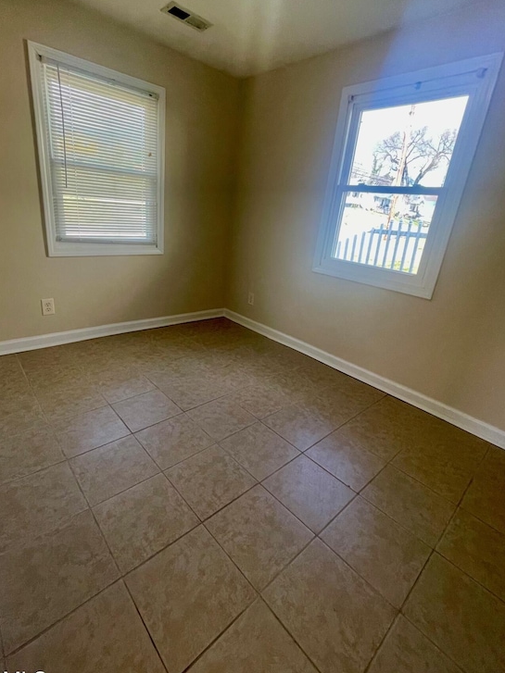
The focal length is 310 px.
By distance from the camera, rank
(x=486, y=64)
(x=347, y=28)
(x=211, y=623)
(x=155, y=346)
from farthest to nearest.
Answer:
1. (x=155, y=346)
2. (x=347, y=28)
3. (x=486, y=64)
4. (x=211, y=623)

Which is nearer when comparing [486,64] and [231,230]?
[486,64]

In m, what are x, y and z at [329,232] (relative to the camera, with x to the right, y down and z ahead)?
(0.64, -0.87, 2.58)

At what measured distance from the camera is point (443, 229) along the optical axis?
1.97 metres

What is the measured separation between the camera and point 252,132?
296cm

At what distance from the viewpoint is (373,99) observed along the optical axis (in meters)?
2.13

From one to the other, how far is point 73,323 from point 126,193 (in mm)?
1216

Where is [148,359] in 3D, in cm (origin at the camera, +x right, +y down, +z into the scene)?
(-85, 18, 257)

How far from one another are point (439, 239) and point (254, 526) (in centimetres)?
196

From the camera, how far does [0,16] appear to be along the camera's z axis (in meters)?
1.79

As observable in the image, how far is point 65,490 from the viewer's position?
4.57ft

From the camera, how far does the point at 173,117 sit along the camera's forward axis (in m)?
2.67

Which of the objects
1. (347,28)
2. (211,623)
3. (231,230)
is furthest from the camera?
(231,230)

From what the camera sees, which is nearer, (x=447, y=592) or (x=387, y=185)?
(x=447, y=592)

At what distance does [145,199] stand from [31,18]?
1261 mm

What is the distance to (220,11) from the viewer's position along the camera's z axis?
192cm

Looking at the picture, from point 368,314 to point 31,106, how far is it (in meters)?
2.81

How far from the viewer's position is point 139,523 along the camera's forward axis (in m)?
1.29

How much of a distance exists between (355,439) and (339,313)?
1099mm

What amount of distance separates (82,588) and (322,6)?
3.06 metres

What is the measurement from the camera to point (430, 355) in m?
2.19

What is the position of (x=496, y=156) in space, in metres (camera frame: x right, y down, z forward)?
(1.36, -1.01, 1.73)

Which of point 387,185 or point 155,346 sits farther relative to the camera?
point 155,346
